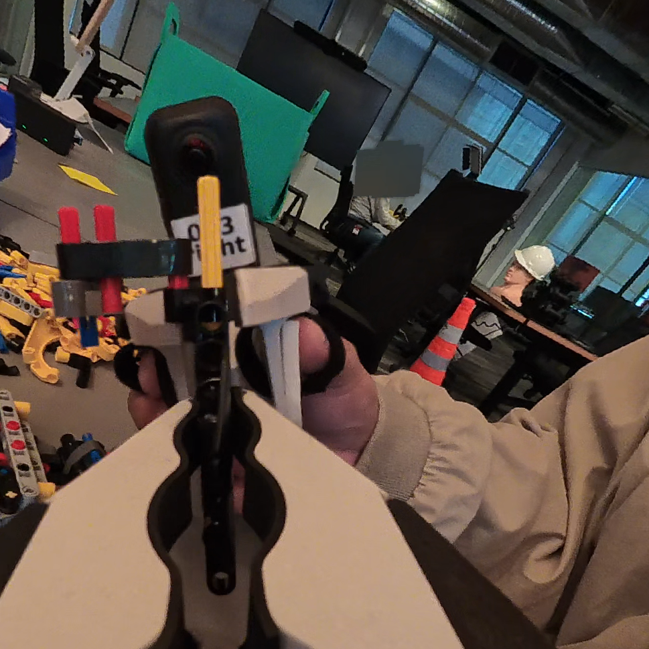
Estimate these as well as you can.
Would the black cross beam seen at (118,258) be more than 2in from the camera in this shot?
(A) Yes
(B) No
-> (A) Yes
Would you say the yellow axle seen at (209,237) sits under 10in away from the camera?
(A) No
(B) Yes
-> (B) Yes
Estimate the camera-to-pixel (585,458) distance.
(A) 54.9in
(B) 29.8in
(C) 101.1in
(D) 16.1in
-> (D) 16.1in
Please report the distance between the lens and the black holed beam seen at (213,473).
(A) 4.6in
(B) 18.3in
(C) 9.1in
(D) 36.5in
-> (A) 4.6in
